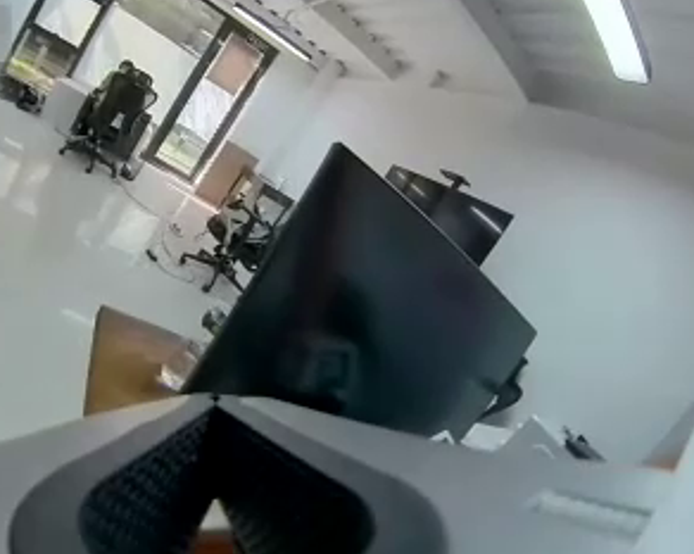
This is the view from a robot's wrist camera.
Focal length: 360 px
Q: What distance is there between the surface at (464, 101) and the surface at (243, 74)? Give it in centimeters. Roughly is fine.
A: 325
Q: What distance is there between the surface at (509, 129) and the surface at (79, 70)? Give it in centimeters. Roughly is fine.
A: 520
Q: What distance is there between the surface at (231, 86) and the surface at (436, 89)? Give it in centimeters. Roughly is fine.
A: 297
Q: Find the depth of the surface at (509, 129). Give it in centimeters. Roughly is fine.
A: 292
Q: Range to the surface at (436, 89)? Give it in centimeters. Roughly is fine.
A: 360
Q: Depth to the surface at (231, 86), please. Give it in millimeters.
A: 4711
